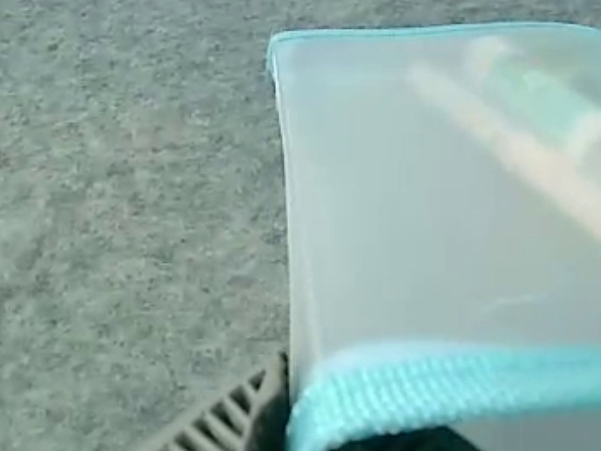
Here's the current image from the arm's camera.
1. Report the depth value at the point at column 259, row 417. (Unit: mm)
It's 113 mm away.
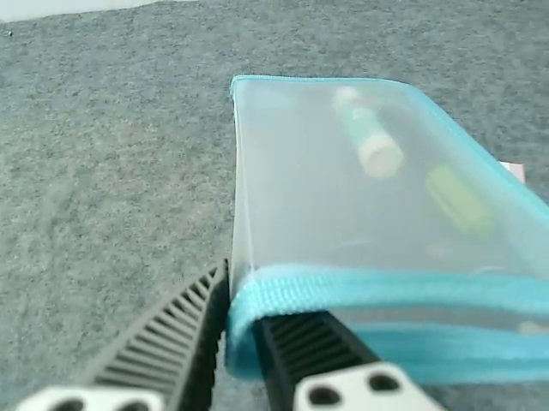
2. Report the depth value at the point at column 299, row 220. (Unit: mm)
It's 184 mm away.
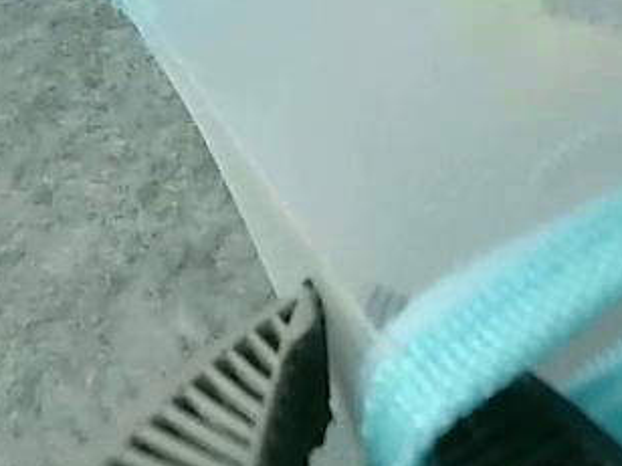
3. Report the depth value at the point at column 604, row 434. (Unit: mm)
It's 90 mm away.
